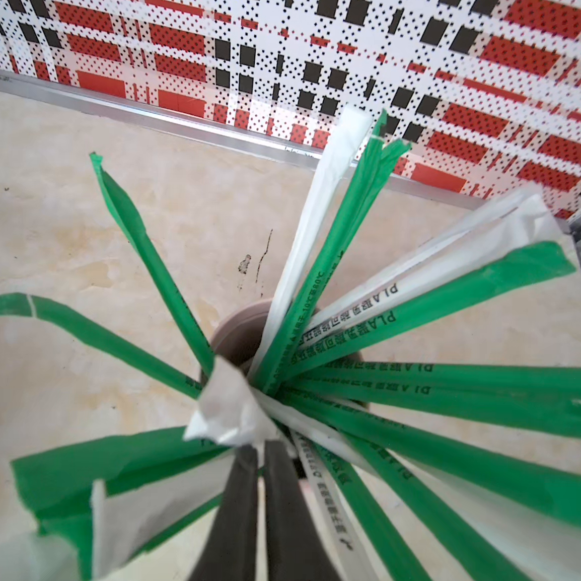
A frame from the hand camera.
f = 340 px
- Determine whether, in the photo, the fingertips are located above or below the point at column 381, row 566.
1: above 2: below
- 1
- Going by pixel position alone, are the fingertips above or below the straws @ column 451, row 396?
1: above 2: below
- 2
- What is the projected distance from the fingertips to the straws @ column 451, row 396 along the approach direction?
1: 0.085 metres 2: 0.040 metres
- 2
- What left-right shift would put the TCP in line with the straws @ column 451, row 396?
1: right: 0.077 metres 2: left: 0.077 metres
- 1
